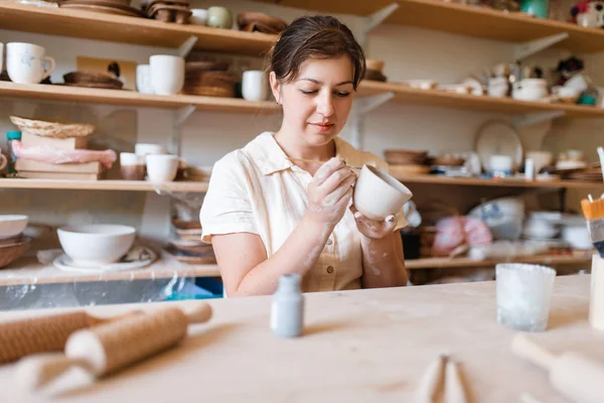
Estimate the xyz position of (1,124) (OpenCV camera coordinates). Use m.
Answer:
(-1.25, -0.32, 2.06)

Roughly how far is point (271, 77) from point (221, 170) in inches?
12.3

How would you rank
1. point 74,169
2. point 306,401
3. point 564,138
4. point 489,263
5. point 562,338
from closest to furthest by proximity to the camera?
point 306,401 → point 562,338 → point 74,169 → point 489,263 → point 564,138

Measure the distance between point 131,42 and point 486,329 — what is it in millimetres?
2019

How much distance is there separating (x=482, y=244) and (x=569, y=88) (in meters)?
1.07

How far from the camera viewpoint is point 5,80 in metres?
1.85

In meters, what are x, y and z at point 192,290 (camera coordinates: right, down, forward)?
(-0.44, 0.36, 2.02)

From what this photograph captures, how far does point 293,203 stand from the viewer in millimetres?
1307

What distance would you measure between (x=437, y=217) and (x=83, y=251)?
1730 mm

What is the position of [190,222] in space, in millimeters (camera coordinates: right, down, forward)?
(-462, 86, 2061)

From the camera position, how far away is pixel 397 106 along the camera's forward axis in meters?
2.80

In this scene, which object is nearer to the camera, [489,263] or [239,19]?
[239,19]

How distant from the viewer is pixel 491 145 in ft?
9.82

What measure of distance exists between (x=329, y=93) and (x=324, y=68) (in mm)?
63

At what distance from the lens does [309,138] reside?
1.28m

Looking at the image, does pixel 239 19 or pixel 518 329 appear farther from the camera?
pixel 239 19

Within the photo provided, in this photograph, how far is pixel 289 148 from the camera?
1387 millimetres

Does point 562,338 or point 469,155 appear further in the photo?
point 469,155

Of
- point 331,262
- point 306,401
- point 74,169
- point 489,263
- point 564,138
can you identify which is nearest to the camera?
point 306,401

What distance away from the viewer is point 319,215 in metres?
1.04

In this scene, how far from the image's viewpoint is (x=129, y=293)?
207 cm

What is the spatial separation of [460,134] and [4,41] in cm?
237

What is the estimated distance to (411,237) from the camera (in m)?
2.38
